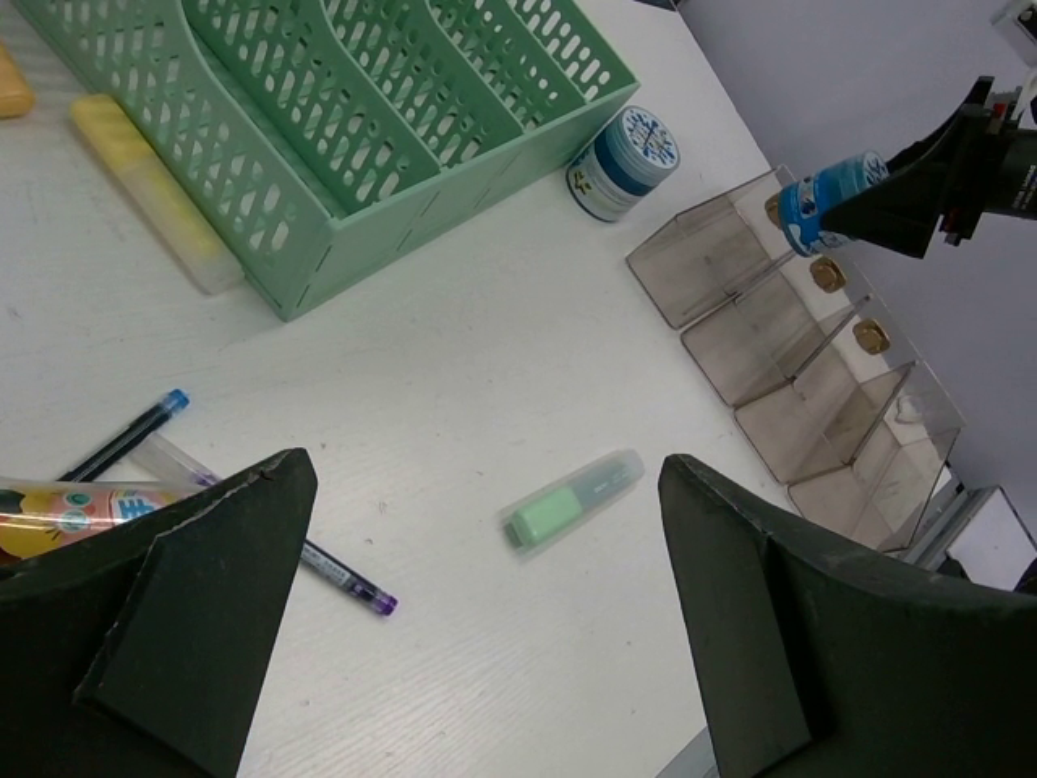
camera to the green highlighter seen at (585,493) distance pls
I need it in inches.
The green highlighter seen at (585,493) sits about 15.7 inches away.
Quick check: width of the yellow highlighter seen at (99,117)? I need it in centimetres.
Best guess: 2.2 centimetres.
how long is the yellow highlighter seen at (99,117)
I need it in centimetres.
My estimate is 11.9 centimetres.
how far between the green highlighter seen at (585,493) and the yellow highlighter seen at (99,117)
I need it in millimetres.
Just about 338 millimetres.
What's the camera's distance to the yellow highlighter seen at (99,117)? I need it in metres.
0.324 metres or so.
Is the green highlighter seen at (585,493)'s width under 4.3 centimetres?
Yes.
